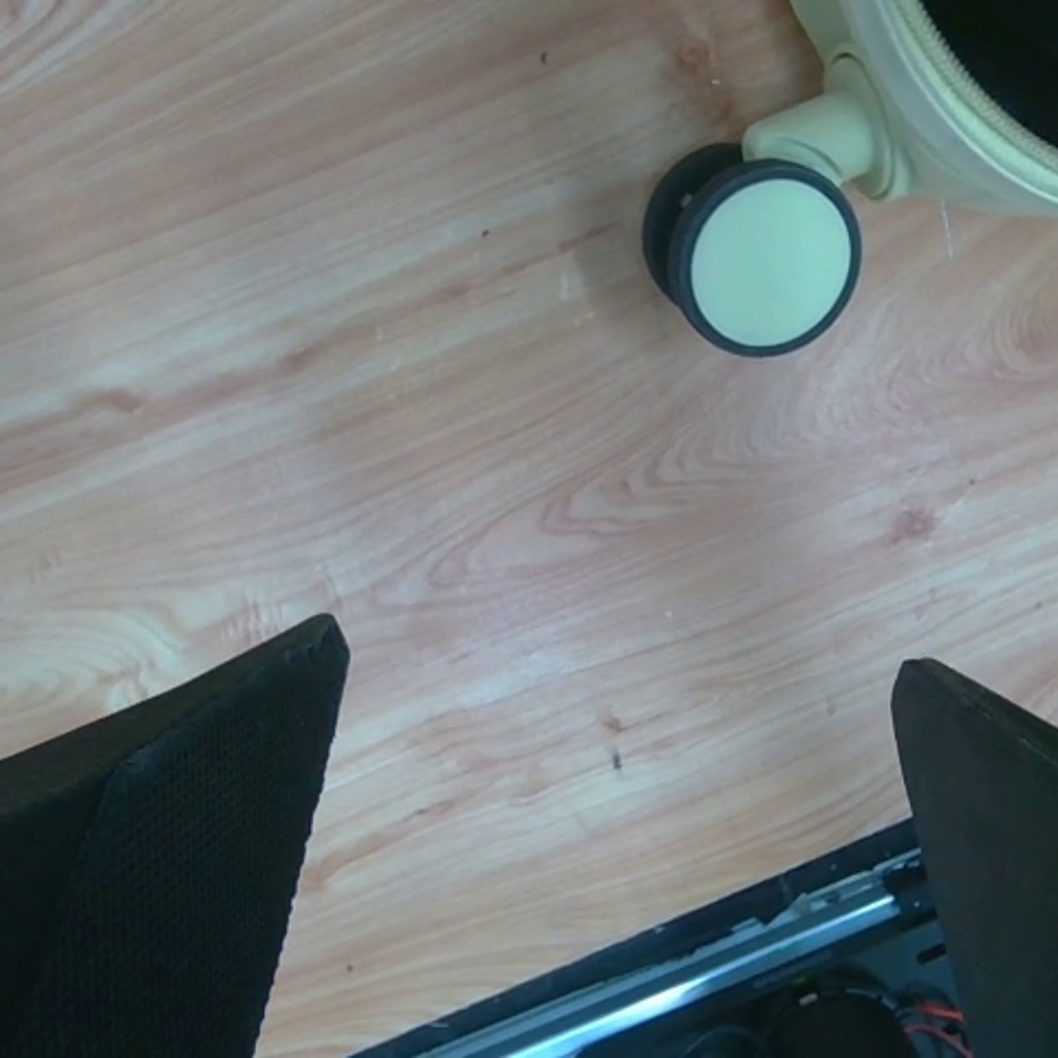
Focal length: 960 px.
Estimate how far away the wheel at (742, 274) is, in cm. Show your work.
Actual size ≈ 5.1 cm
Endpoints: (720, 346), (777, 161)
Apparent size = √((777 − 720)² + (346 − 161)²) = 194 px
Depth = focal length × actual size ÷ apparent size = 960 × 5.1 ÷ 194 = 25.2 cm
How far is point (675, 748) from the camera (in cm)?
35.6
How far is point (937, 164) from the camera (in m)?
0.236
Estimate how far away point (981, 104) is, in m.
0.199
